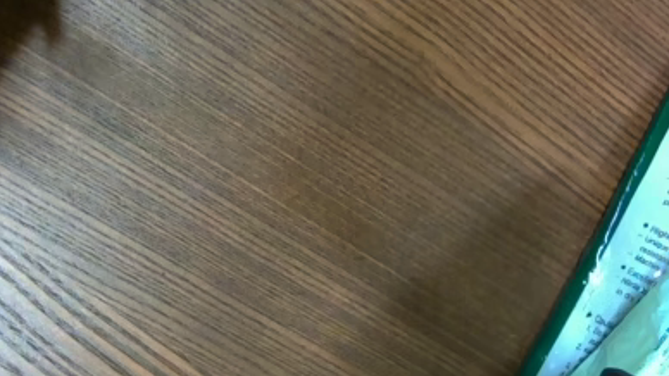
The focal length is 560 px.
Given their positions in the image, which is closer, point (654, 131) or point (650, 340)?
point (650, 340)

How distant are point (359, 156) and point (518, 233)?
0.06 metres

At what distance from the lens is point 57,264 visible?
180mm

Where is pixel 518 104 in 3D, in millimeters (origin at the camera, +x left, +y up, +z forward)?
(-60, 27, 188)

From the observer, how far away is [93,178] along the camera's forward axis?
0.18 m

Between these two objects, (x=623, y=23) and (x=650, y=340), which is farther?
(x=623, y=23)

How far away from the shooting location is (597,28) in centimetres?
18.9

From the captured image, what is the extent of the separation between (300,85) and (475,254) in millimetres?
81

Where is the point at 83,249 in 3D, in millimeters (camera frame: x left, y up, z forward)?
(83, -20, 180)

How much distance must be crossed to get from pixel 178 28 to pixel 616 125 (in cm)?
14.7

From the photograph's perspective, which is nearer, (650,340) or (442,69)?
(650,340)

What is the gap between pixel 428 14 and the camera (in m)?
0.18

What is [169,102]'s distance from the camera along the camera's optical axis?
179 mm

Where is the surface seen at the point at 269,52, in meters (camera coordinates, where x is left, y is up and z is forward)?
(0.021, 0.043, 0.181)

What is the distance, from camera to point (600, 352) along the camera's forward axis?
0.18m

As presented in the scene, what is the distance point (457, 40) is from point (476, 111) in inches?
0.93

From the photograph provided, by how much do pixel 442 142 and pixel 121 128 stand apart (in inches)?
4.13

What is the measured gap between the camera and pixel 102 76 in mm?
177

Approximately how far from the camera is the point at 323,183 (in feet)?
0.61

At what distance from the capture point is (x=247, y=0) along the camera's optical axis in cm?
17.9

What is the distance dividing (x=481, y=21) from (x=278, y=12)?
6.6 cm
